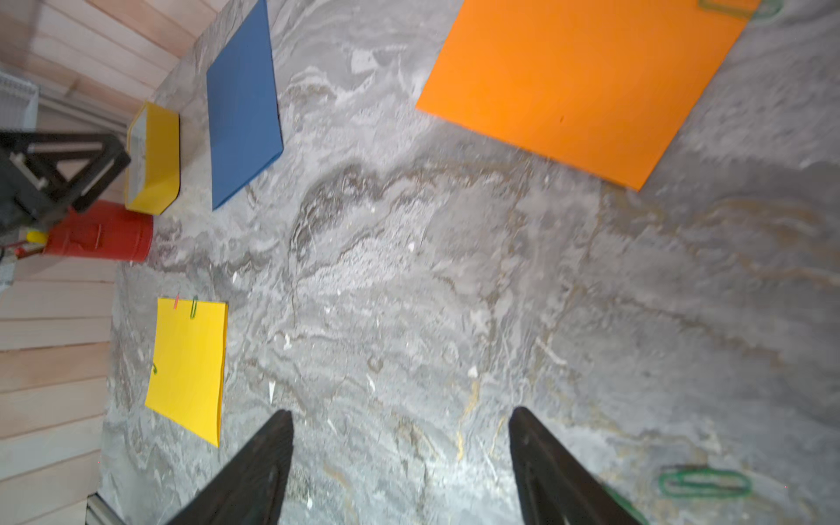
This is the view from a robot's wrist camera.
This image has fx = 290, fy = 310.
Input: Suppose the orange document at (579, 81) and a cup placed at the exact middle of the image trade positions. Which way does the orange document at (579, 81) travel, right or left?
Output: left
Input: Counting everything to the gripper's left as seen by the camera, is the orange document at (579, 81) one of the things counted?
Output: no
